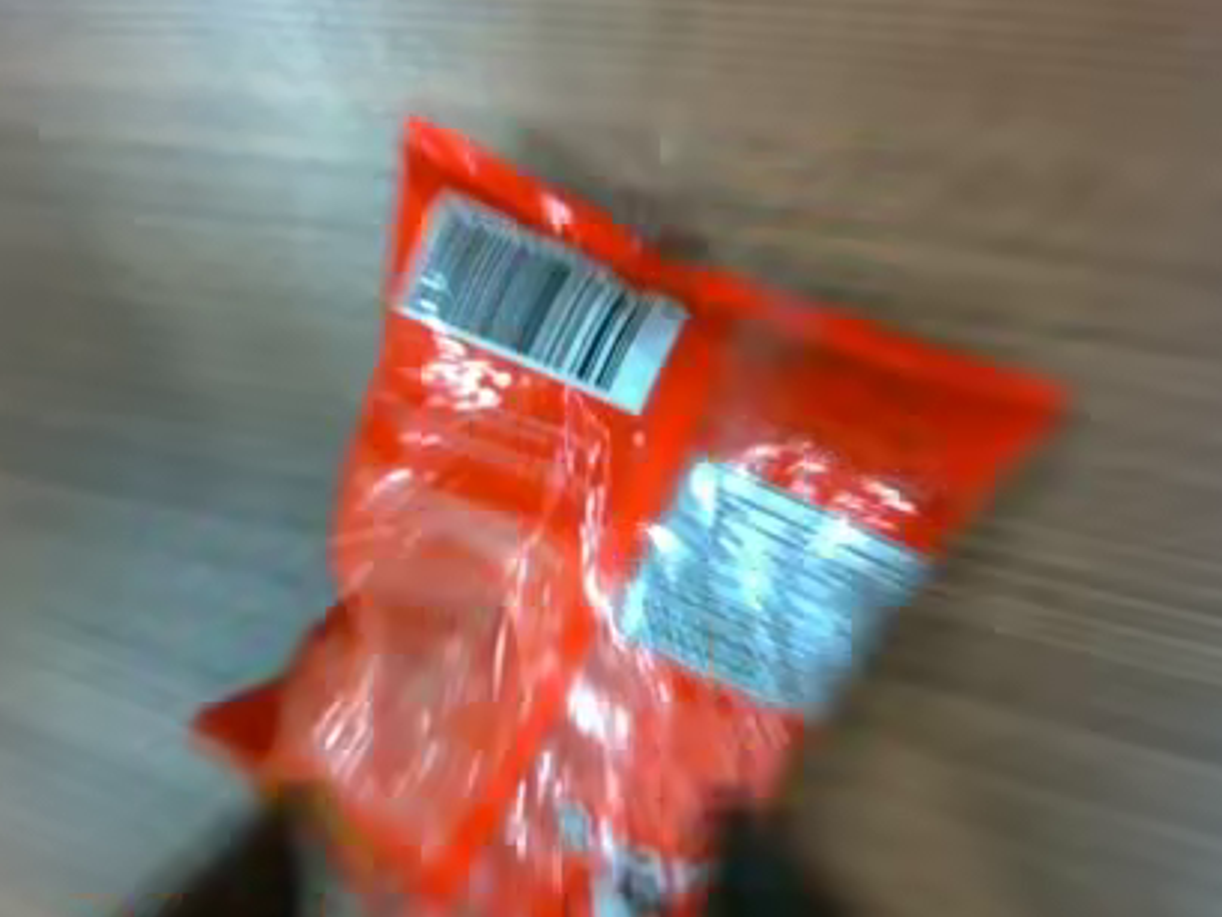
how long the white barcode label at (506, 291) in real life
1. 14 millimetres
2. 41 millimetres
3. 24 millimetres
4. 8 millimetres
2. 41 millimetres
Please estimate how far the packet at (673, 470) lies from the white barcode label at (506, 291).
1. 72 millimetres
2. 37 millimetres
2. 37 millimetres
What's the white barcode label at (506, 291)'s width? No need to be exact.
18 millimetres.
